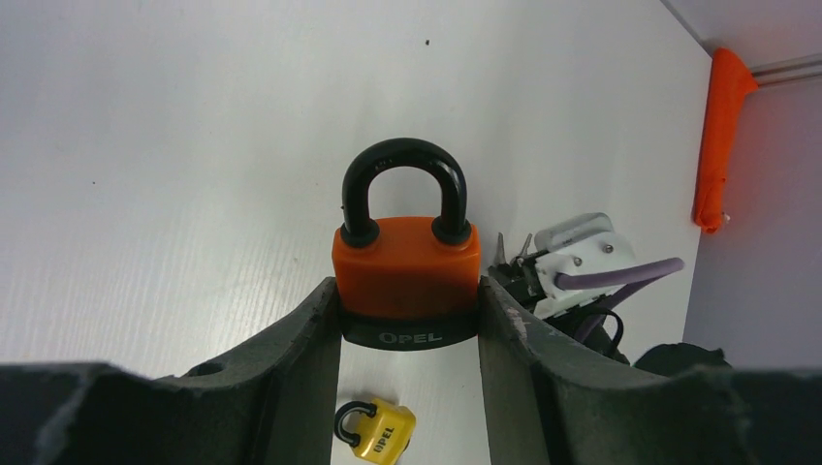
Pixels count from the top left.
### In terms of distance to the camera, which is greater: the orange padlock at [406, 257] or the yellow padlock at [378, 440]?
The yellow padlock

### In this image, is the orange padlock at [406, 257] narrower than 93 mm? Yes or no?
Yes

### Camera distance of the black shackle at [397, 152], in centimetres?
10.5 cm

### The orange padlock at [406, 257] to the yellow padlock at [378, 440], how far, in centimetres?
26.0 cm

